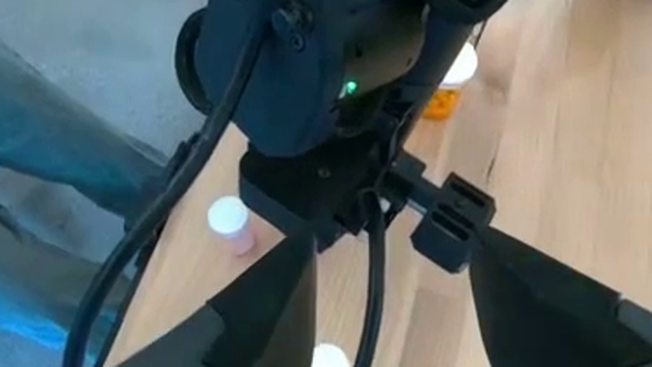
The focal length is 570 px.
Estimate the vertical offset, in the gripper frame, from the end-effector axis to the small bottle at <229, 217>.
0.114 metres down.
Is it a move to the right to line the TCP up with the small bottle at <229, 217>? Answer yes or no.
No.
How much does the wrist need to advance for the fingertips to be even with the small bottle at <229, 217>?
0.241 metres.
